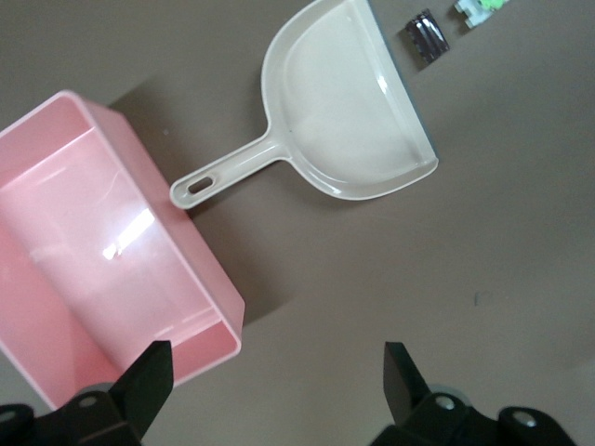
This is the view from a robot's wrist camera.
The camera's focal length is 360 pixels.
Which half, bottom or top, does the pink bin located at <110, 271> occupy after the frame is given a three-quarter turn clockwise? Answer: bottom
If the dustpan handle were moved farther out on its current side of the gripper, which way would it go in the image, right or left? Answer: left
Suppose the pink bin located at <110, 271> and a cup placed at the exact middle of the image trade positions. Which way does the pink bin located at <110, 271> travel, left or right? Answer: right
